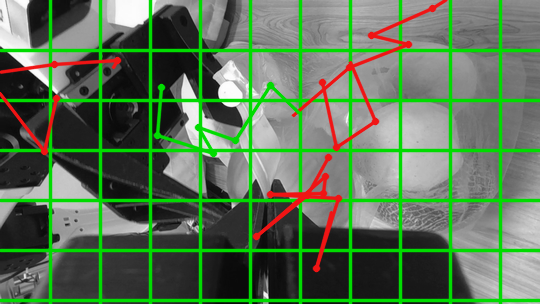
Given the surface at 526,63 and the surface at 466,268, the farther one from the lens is the surface at 466,268.
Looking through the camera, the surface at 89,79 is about 16.5 cm away.
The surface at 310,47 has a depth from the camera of 45.2 cm.
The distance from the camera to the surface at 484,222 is 31.6 cm.
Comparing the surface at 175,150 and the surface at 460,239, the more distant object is the surface at 175,150.
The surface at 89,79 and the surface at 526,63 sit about 39.8 cm from each other.
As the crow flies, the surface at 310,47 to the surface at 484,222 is 34.3 cm.
